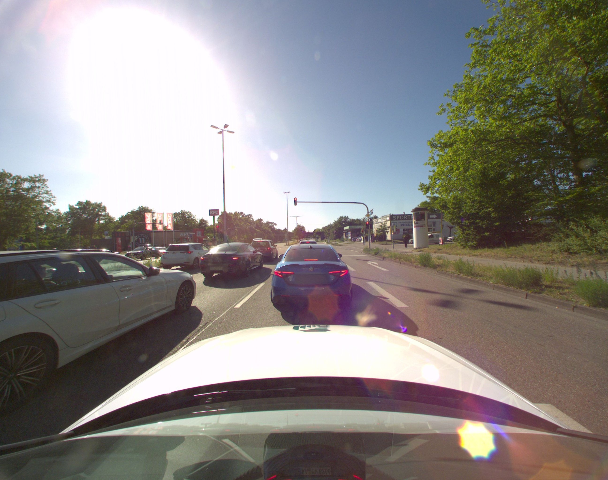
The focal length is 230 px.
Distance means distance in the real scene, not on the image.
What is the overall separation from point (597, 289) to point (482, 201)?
10.7 metres

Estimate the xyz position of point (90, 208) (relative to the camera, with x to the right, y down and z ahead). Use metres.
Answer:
(-71.95, -9.66, 75.18)

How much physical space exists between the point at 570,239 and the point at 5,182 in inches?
1493

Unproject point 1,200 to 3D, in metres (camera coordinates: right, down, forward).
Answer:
(-25.19, -3.11, 18.68)

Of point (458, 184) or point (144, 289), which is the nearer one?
point (144, 289)

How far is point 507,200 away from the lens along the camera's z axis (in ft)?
41.9

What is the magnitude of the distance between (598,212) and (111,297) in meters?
15.3

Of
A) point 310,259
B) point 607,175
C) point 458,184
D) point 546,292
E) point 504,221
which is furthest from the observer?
point 458,184

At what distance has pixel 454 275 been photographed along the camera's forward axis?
865cm

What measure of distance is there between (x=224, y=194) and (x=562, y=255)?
26.7m

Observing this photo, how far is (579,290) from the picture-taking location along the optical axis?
4.68 metres

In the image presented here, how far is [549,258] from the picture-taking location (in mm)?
9667

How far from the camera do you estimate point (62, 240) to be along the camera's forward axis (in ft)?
258

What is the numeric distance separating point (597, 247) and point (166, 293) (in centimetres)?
1430

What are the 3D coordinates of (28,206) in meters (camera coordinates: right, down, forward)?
(-26.61, -3.05, 21.68)

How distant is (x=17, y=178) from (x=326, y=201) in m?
28.7

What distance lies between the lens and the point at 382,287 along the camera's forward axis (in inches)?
281

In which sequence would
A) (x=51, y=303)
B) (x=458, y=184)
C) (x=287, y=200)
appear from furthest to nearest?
(x=287, y=200) → (x=458, y=184) → (x=51, y=303)

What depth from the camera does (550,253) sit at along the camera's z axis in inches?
401

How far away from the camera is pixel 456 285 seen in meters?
7.40

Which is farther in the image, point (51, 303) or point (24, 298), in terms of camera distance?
point (51, 303)

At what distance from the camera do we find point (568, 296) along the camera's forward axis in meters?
5.09
